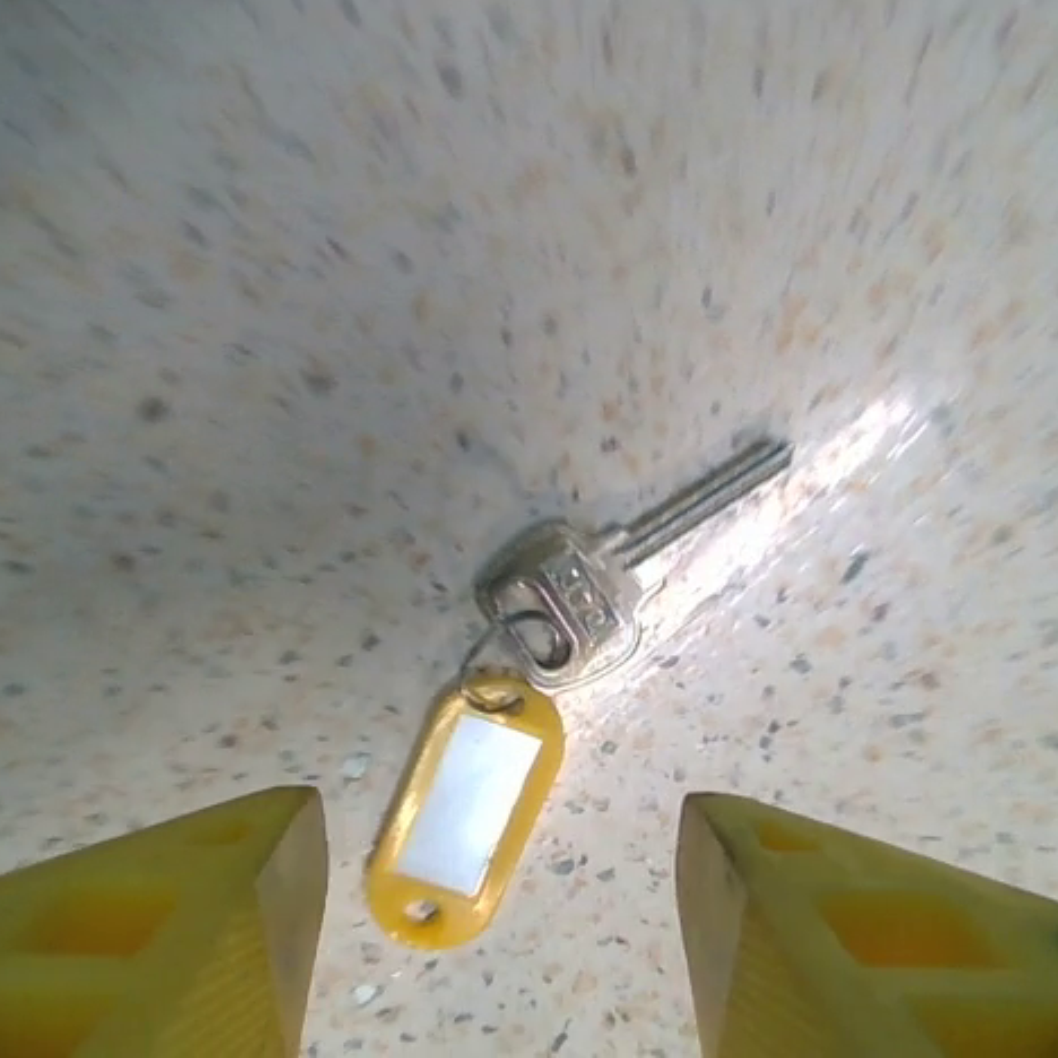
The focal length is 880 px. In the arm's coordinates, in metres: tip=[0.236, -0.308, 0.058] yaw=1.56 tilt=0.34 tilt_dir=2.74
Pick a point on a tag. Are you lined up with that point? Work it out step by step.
Tag: at (471, 799)
Where the gripper would land: (463, 687)
Error right in the picture ≈ 0.001 m
Error up in the picture ≈ -0.019 m
Picture right, in the arm's axes = (cos(yaw), sin(yaw)) = (cos(1.56), sin(1.56)) = (0.011, 1.000)
Picture up, in the arm's axes = (-sin(yaw), cos(yaw)) = (-1.000, 0.011)
Move = error right · picture right + error up · picture up = 0.001 · (0.011, 1.000) + (-0.019) · (-1.000, 0.011) = (0.019, 0.001) m
Target = tip + move = (0.236, -0.308) + (0.019, 0.001) = (0.255, -0.307) m
Length of the move = √(0.019² + 0.001²) = 0.019 m
Lined up (within 0.02 m)? 0.019 < 0.02, so yes
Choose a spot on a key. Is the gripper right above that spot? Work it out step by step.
Key: at (570, 584)
Where the gripper would land: (463, 687)
Error right in the picture ≈ 0.017 m
Error up in the picture ≈ 0.016 m
Picture right, in the arm's axes = (cos(yaw), sin(yaw)) = (cos(1.56), sin(1.56)) = (0.011, 1.000)
Picture up, in the arm's axes = (-sin(yaw), cos(yaw)) = (-1.000, 0.011)
Move = error right · picture right + error up · picture up = 0.017 · (0.011, 1.000) + 0.016 · (-1.000, 0.011) = (-0.016, 0.017) m
Target = tip + move = (0.236, -0.308) + (-0.016, 0.017) = (0.220, -0.291) m
Length of the move = √((-0.016)² + 0.017²) = 0.023 m
Lined up (within 0.02 m)? 0.023 ≥ 0.02, so no
